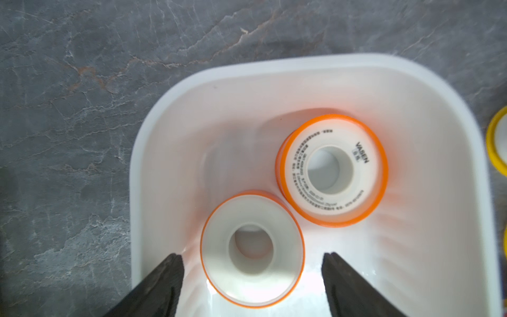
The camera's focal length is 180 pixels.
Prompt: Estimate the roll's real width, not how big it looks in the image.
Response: 0.069m

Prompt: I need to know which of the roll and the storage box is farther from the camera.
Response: the roll

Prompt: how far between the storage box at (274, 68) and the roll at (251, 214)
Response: 0.083m

